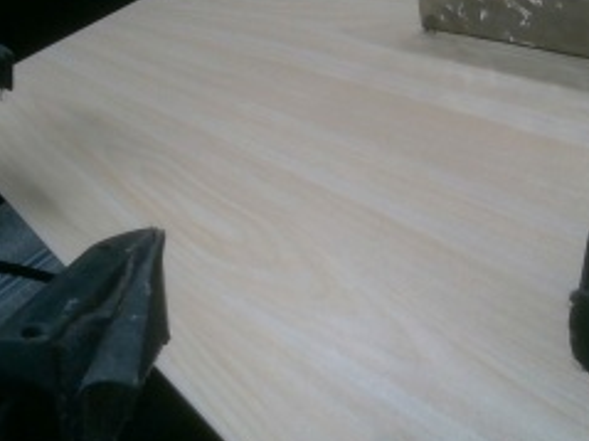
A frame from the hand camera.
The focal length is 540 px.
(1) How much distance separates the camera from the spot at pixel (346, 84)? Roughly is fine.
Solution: About 32 centimetres
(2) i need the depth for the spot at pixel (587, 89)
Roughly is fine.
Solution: About 26 centimetres
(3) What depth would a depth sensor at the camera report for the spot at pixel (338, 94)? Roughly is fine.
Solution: About 32 centimetres
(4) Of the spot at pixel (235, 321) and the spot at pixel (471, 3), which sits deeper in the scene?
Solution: The spot at pixel (471, 3)
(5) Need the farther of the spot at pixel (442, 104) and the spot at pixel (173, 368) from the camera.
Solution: The spot at pixel (442, 104)
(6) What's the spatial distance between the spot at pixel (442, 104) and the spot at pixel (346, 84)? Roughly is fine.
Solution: About 7 centimetres
